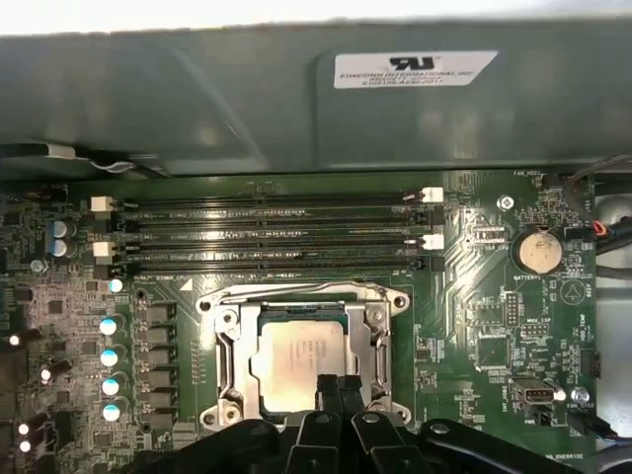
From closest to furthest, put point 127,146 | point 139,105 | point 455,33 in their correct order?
point 455,33, point 139,105, point 127,146

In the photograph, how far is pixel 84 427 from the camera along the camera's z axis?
0.192m

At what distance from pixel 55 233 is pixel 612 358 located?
286 millimetres

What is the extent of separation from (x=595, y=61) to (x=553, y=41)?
0.016 meters

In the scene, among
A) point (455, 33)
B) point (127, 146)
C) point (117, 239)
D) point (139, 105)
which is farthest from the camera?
point (117, 239)

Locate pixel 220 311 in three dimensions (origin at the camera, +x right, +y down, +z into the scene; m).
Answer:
(-0.044, 0.033, 0.186)

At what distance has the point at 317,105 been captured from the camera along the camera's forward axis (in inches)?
3.94

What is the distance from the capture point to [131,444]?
192mm

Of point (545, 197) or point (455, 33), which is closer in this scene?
point (455, 33)

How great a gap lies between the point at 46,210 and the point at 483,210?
0.213 meters

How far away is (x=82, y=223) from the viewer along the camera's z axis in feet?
0.625

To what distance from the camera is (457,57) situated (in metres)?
0.074

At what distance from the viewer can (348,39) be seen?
0.067m

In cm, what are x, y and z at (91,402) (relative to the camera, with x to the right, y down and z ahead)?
(-11.0, 8.0, 19.2)

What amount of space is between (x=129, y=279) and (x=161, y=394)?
57mm

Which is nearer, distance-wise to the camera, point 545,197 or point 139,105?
point 139,105

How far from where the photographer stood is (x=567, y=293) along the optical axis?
18.9cm

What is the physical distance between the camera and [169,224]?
0.189 m

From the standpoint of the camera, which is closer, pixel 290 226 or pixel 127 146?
pixel 127 146

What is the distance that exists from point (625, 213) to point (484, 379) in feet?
0.376

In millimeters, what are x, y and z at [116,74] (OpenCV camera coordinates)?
(-42, -35, 82)

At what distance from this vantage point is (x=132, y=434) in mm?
192

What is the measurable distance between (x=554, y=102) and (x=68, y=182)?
204 mm
